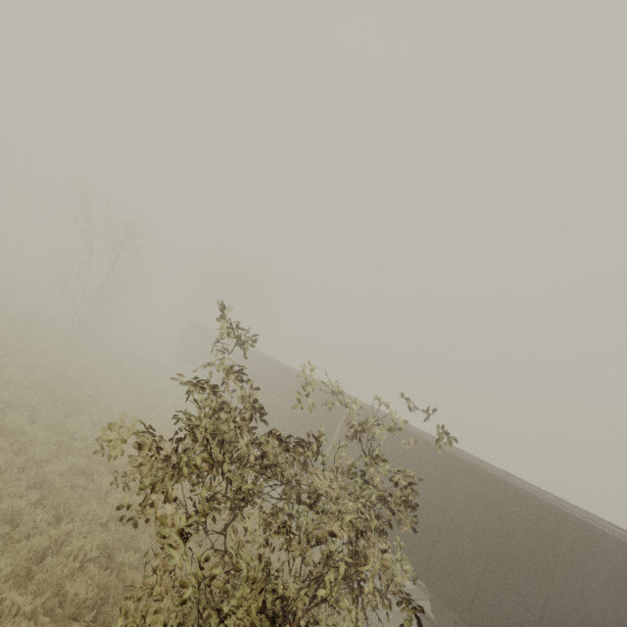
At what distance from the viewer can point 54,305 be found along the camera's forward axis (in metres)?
33.8

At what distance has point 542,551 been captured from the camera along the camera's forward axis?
7.70 m

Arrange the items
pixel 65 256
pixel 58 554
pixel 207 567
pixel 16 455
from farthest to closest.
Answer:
pixel 65 256 > pixel 16 455 > pixel 58 554 > pixel 207 567

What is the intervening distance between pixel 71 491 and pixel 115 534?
144cm

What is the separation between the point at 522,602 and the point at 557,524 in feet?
6.57

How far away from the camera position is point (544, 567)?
7547 mm

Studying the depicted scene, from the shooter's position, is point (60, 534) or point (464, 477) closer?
point (60, 534)

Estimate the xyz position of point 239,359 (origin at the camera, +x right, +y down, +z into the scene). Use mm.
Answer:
(-5471, 3369, 23188)

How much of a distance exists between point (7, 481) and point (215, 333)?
69.5ft

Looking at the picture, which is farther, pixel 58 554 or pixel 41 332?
pixel 41 332

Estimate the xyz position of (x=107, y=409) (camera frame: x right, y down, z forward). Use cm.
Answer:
(-940, 440, 1429)

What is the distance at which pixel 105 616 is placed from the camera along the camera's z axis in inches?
215

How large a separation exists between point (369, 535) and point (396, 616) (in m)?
7.77

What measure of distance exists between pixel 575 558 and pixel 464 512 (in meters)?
2.52

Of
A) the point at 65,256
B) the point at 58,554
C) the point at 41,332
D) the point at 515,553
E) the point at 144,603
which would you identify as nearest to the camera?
the point at 144,603

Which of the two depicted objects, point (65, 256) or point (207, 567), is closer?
point (207, 567)

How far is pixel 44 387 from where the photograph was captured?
1246cm

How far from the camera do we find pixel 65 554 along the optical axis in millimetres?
6090

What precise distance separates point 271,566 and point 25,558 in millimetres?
5376
